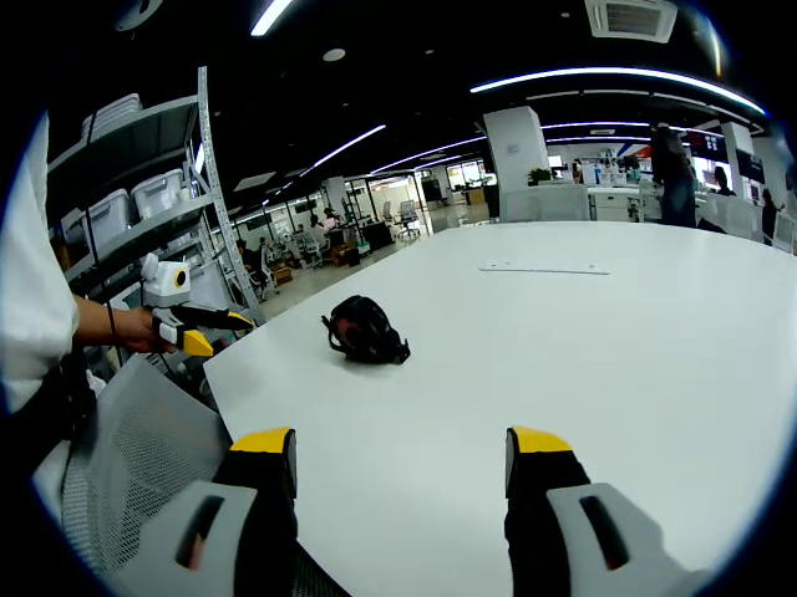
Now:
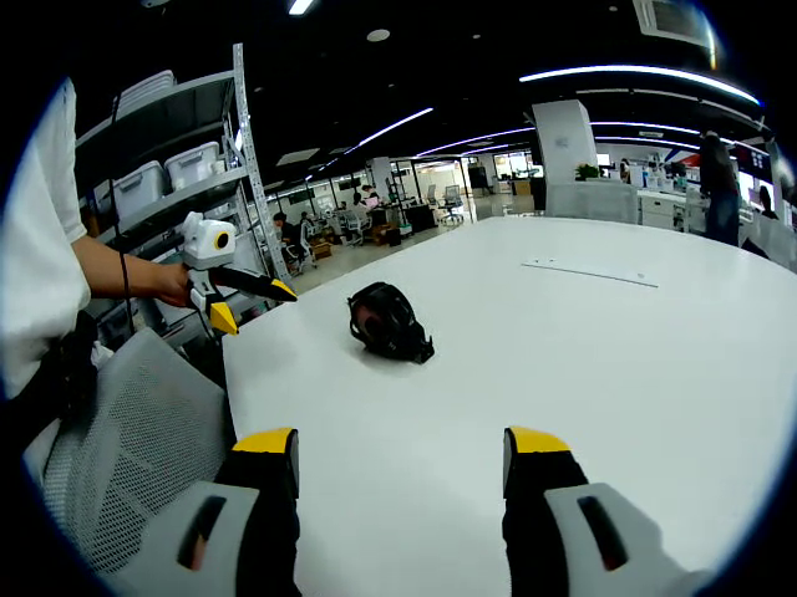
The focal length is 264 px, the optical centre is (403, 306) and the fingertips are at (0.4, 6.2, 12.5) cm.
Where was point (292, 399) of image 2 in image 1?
[285, 409]
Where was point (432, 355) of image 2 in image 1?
[409, 355]
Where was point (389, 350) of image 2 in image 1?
[370, 355]
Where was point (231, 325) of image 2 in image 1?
[208, 349]
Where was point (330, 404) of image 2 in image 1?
[323, 408]
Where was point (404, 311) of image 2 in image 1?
[380, 319]
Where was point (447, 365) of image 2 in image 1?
[425, 366]
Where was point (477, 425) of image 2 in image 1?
[464, 425]
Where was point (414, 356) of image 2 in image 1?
[393, 358]
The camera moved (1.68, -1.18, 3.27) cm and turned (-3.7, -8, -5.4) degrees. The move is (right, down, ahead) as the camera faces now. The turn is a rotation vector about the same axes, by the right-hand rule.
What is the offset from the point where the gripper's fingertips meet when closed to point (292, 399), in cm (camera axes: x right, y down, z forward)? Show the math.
Same point in image 1: (285, 409)
Lens distortion: too large to triangulate
Depth ~ 28.1 cm
Right of the camera ~ -13.2 cm
Down from the camera ~ 11.2 cm
From the fingertips = (right, down, depth) - fingertips = (-13.2, 11.2, 28.1) - (0.4, 6.2, 12.5) = (-13.6, 5.0, 15.6) cm
Between the fingers? no
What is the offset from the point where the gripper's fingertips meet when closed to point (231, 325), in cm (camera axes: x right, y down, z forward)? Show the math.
Same point in image 1: (208, 349)
Lens distortion: too large to triangulate
Depth ~ 25.9 cm
Right of the camera ~ -20.0 cm
Down from the camera ~ 2.2 cm
From the fingertips = (right, down, depth) - fingertips = (-20.0, 2.2, 25.9) - (0.4, 6.2, 12.5) = (-20.4, -4.0, 13.4) cm
Between the fingers? no
